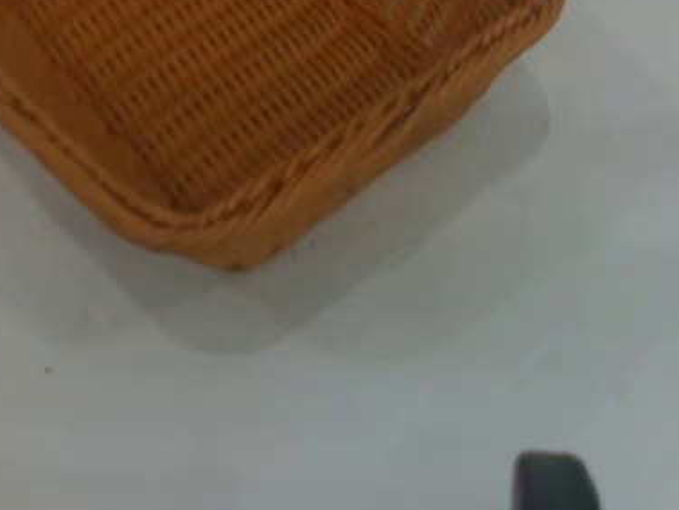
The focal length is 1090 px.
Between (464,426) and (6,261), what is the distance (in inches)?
7.97

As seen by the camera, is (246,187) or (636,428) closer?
(246,187)

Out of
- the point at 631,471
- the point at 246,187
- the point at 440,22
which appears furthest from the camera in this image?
the point at 440,22

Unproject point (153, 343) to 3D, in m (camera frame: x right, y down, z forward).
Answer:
(-0.076, 0.036, 0.447)

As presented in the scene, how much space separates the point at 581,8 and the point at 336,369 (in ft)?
0.704

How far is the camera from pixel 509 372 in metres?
0.440

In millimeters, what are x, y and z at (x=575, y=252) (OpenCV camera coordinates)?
(101, -1, 463)

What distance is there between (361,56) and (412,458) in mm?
184

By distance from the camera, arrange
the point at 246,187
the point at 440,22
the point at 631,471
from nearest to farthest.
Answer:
the point at 246,187 → the point at 631,471 → the point at 440,22

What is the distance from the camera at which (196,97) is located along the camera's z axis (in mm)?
483

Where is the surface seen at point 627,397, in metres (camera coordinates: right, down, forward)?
(0.115, 0.057, 0.436)

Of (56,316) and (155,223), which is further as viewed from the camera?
(56,316)

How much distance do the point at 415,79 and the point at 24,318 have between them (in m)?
0.191

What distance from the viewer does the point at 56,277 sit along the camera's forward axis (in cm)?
46.0

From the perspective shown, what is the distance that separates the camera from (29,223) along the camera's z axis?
47.1cm

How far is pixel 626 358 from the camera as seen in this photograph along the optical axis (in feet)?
1.453

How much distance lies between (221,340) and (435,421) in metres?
0.093

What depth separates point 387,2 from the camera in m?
0.491

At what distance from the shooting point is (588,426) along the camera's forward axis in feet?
1.413

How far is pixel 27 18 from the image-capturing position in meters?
0.503

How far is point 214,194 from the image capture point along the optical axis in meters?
0.461

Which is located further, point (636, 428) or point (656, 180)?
point (656, 180)

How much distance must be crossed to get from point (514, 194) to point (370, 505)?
15.0 centimetres
